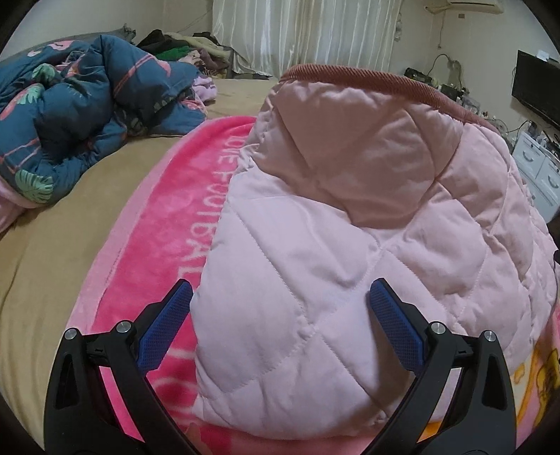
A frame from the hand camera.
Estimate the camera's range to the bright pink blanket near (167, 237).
24.1 cm
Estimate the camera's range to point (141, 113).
43.5 cm
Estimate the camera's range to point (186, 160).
35.2 cm
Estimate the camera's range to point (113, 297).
17.1 cm
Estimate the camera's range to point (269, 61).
191.8 cm
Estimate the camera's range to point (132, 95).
37.1 cm
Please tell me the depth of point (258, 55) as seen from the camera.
186.5 cm
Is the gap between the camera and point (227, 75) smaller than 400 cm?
Yes
